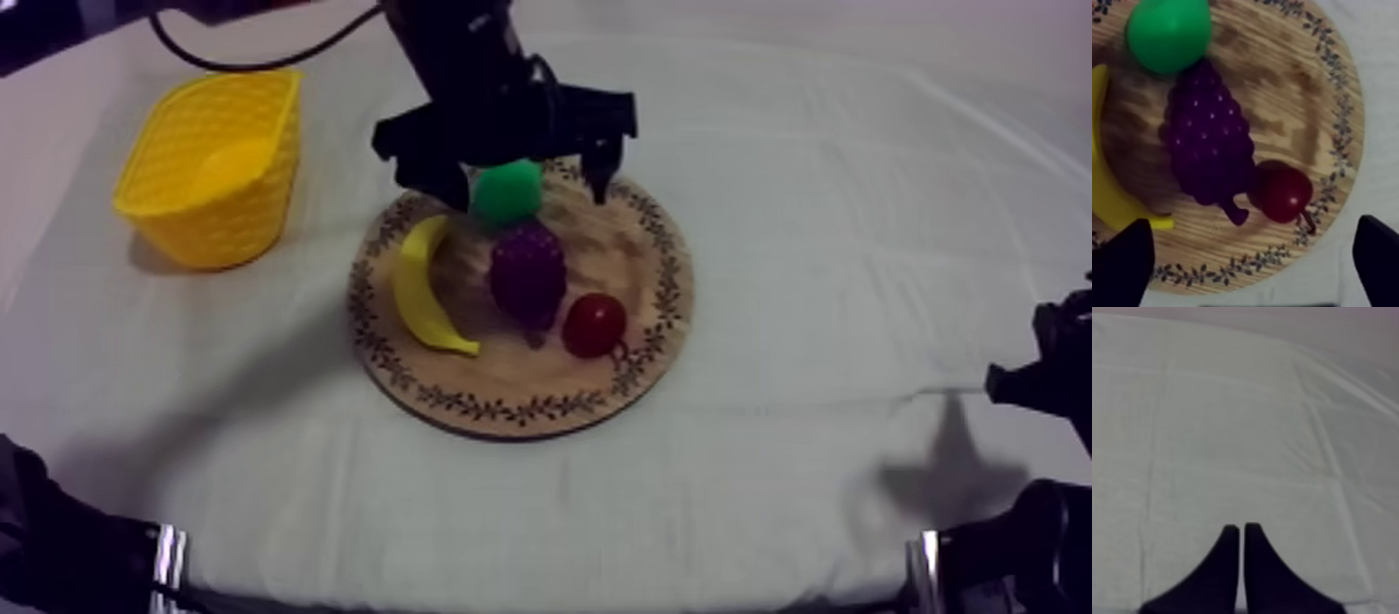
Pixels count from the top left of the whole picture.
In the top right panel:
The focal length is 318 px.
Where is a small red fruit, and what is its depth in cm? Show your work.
Location: (1282, 192)
Opposite edges: (1270, 219), (1291, 168)
Size in the image = sqrt((1291 - 1270)^2 + (219 - 168)^2) = 55 px
Real size: about 4.8 cm
Distance = focal length * real size / size in the image = 318 * 4.8 / 55 = 27.8 cm
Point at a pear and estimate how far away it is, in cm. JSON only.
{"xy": [1171, 33], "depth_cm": 20.9}
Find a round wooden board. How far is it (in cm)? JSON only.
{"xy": [1300, 89], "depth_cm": 29.1}
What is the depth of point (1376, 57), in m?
0.307
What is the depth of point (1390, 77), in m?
0.314
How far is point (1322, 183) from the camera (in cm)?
30.5
